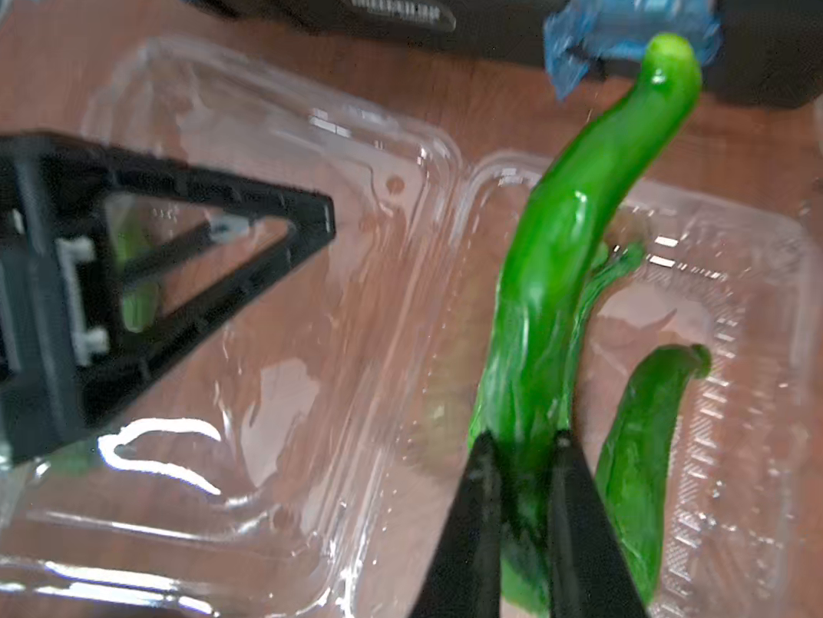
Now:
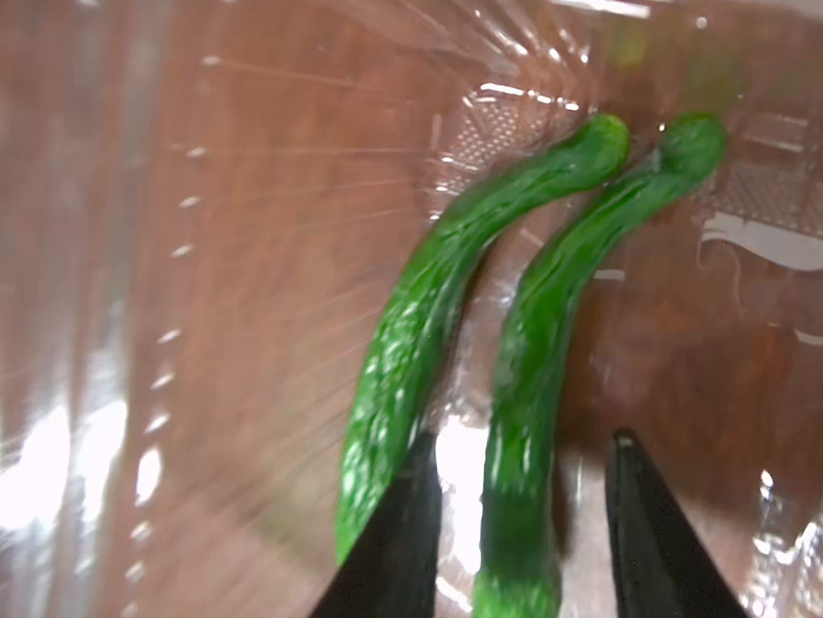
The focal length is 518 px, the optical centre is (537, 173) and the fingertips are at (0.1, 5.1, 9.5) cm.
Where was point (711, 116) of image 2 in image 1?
[639, 243]
